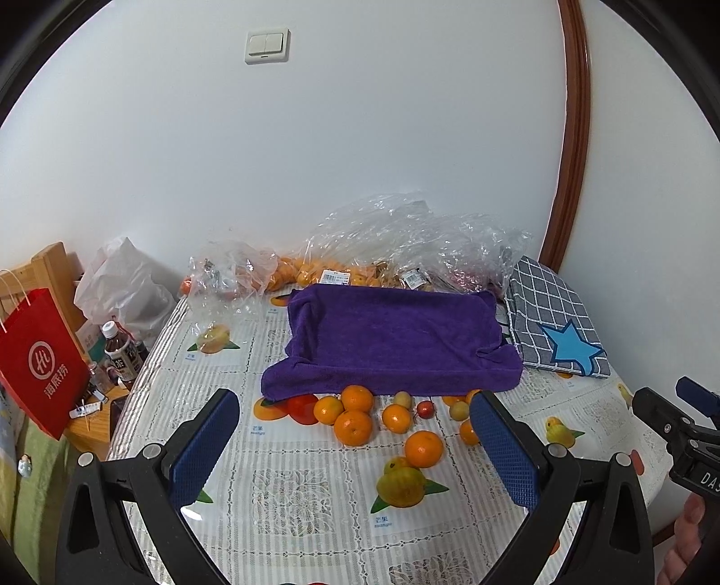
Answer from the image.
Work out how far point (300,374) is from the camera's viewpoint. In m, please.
I'd estimate 0.330 metres.

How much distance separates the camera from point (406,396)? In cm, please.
I'd estimate 32.8 centimetres.

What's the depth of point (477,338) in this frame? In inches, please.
17.9 inches from the camera.

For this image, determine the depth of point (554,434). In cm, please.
Close to 29.1 centimetres.

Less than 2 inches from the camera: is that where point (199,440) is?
no

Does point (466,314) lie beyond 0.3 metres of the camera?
yes

